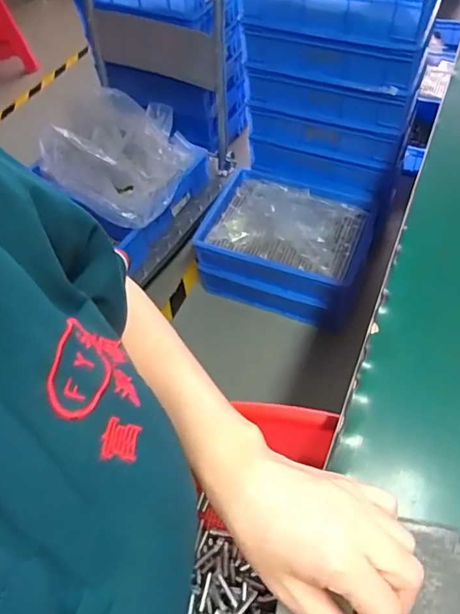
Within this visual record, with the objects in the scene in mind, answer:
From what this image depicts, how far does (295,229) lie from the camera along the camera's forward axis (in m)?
1.177

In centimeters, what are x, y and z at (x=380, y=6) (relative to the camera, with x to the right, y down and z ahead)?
(28.9, -57.7, 84.9)

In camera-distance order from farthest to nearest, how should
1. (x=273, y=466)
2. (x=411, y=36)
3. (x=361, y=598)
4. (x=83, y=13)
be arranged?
(x=83, y=13)
(x=411, y=36)
(x=273, y=466)
(x=361, y=598)

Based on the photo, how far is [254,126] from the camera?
122.4 centimetres

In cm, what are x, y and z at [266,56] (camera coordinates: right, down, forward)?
(8.3, -57.1, 104.5)

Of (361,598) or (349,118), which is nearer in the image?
(361,598)

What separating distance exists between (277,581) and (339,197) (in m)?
1.092

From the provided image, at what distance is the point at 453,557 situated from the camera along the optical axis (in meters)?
0.317

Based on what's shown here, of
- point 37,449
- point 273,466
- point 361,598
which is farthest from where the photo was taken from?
point 273,466

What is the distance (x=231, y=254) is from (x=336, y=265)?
253mm

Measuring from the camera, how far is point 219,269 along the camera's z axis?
1.274m

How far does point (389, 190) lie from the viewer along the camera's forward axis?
119.2 centimetres

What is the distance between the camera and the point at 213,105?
1.301 m

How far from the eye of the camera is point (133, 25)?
121.4 centimetres

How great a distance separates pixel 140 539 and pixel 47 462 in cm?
5.9

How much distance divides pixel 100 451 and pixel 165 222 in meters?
1.129

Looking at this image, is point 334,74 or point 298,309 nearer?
point 334,74

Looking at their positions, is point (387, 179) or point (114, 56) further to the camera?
point (114, 56)

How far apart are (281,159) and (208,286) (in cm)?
39.3

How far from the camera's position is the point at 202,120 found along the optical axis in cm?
137.1

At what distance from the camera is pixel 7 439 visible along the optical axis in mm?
207

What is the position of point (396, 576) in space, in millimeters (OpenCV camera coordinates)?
(94, 145, 283)

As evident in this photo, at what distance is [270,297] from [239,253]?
0.533 feet
